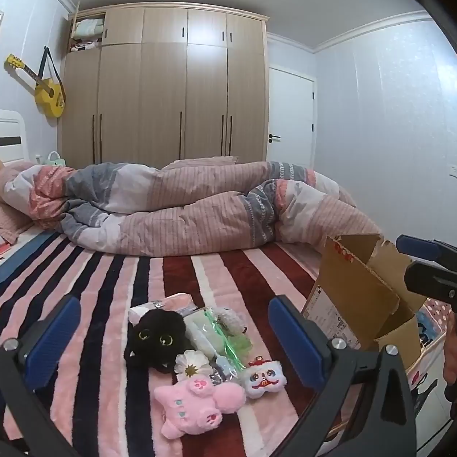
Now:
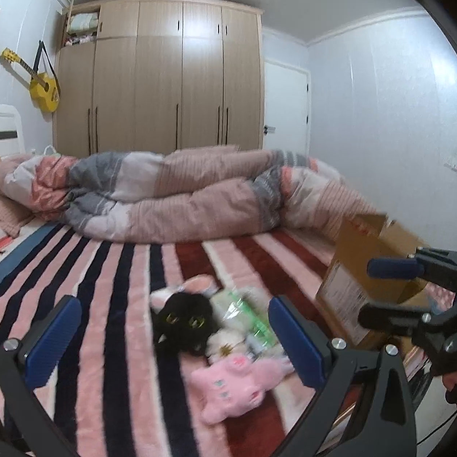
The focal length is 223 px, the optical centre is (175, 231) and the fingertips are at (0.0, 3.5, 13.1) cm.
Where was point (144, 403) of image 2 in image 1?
[111, 412]
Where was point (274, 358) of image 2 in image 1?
[241, 381]
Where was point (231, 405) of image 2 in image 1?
[188, 424]
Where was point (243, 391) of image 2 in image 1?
[200, 413]
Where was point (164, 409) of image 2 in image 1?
[127, 420]
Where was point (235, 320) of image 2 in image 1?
[206, 341]
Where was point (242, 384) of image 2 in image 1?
[201, 405]
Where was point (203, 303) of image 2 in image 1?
[178, 321]
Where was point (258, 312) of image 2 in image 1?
[232, 334]
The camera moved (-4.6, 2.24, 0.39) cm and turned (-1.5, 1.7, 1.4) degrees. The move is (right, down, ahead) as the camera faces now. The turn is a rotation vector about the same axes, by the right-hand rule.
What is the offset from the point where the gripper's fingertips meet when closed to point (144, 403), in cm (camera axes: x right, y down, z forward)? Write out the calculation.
In image 1: (111, 412)
Lens distortion: too large to triangulate
Depth ≈ 20.5 cm
Right of the camera ≈ -3.7 cm
Down from the camera ≈ 20.5 cm
Offset = (right, down, depth) − fingertips = (-3.7, 20.5, 20.5) − (0.0, 3.5, 13.1) = (-3.7, 17.0, 7.4) cm
Between the fingers? no
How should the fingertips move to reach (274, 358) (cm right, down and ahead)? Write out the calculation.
In image 1: (241, 381)
Lens distortion: too large to triangulate
Depth ≈ 24.9 cm
Right of the camera ≈ 13.7 cm
Down from the camera ≈ 17.5 cm
Offset = (right, down, depth) − fingertips = (13.7, 17.5, 24.9) − (0.0, 3.5, 13.1) = (13.7, 14.0, 11.8) cm
Between the fingers? no
